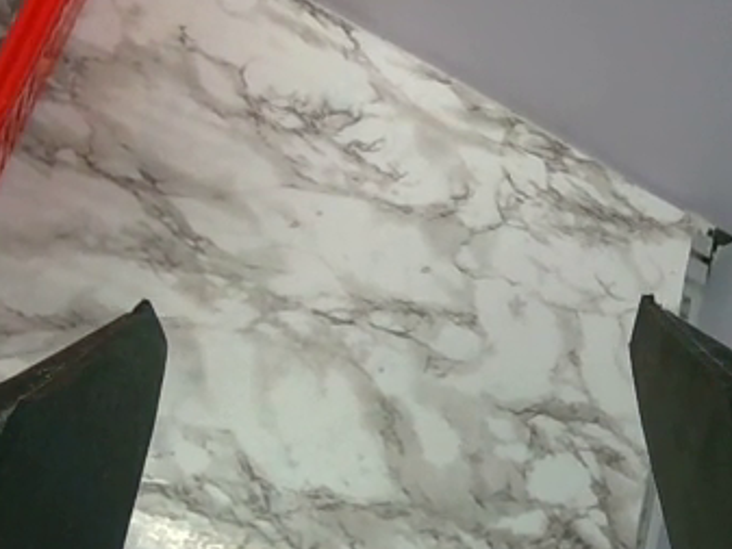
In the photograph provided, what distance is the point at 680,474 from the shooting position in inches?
4.79

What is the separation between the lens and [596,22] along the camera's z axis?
59.6 centimetres

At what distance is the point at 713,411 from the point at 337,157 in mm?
549

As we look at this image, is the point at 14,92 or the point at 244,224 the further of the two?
the point at 244,224

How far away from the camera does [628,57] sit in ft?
2.010

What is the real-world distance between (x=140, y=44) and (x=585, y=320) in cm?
39.7

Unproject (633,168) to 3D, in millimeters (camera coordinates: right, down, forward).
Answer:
(233, -93, 725)

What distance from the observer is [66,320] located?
54.2 centimetres

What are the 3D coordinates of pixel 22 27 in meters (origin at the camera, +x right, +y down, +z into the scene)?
(-0.131, -0.096, 0.331)

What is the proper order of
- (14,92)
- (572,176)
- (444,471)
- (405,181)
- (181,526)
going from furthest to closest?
(572,176)
(405,181)
(444,471)
(181,526)
(14,92)

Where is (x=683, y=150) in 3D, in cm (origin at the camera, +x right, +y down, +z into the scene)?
(26.2, -10.2, 68.2)

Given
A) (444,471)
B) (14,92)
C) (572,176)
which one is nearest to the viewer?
(14,92)

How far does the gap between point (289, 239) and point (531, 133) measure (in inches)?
9.37

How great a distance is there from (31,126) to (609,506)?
486 millimetres

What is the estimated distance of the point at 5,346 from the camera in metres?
0.527

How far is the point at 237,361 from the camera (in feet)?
1.874

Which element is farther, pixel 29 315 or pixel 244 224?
pixel 244 224

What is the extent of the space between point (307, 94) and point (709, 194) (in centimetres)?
35.7

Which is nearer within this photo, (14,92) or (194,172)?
(14,92)

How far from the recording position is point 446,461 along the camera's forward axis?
0.598 meters

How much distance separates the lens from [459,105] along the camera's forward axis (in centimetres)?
69.4

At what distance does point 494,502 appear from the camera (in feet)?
1.974

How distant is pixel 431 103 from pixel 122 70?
238 millimetres
